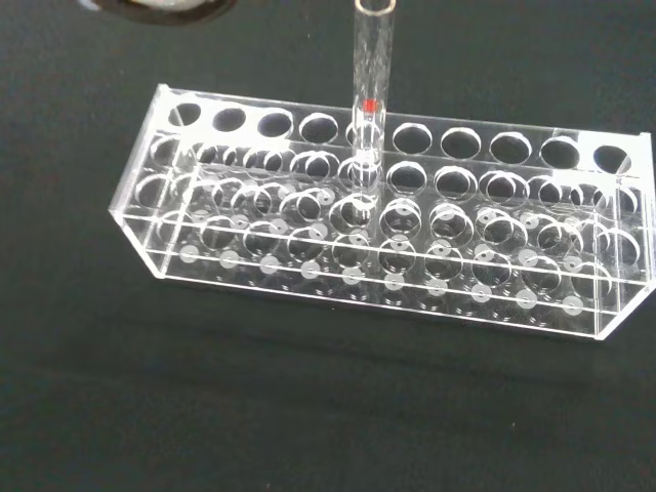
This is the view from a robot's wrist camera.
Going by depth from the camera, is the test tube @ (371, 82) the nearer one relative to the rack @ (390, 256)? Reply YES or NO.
YES.

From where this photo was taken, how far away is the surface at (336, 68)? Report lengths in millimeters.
Depth: 432 mm.

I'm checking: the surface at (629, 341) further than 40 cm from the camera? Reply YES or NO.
NO.

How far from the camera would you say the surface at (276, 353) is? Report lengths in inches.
It's roughly 13 in from the lens.

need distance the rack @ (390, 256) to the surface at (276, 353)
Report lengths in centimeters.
About 8 cm, straight-line.

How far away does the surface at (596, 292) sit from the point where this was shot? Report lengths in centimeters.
Around 33 cm.

